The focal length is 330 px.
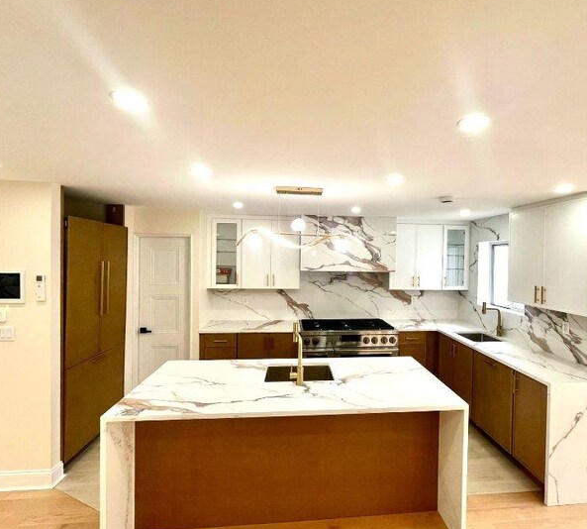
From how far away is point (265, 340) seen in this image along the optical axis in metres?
3.83

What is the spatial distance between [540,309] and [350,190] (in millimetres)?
2241

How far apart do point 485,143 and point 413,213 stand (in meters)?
2.35

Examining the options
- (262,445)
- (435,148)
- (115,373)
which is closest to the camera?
(435,148)

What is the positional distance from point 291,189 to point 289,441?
171 cm

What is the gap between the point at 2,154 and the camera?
1.84 m

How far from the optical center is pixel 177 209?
386cm

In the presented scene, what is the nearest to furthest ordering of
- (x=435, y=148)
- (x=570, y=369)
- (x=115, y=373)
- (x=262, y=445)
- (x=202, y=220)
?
(x=435, y=148) → (x=262, y=445) → (x=570, y=369) → (x=115, y=373) → (x=202, y=220)

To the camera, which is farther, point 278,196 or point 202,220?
point 202,220

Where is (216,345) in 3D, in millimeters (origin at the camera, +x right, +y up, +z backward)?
(-885, -928, -3797)

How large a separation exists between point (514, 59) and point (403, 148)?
0.73 meters

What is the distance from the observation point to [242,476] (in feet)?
6.61

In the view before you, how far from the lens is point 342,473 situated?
2075 mm

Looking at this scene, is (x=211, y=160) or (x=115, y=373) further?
(x=115, y=373)

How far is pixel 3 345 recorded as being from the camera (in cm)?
248

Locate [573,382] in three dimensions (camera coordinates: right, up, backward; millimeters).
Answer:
(1979, -837, -2327)

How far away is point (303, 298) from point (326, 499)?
261cm

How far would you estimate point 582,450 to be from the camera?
2.30 m

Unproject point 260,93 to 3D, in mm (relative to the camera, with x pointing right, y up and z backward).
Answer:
(-111, 579, -1139)

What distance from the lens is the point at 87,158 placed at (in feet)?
6.31

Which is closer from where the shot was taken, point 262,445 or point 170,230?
point 262,445

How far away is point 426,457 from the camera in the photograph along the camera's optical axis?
2.12m

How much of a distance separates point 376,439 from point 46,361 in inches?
97.1
